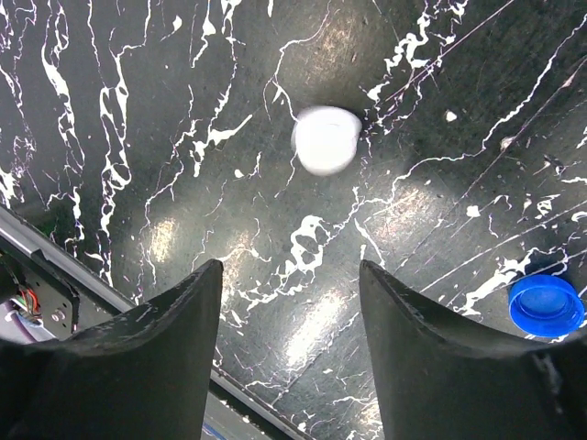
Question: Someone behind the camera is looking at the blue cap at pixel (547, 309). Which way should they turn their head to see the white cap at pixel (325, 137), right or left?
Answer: left

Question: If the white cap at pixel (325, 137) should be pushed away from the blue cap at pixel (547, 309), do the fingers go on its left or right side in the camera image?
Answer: right

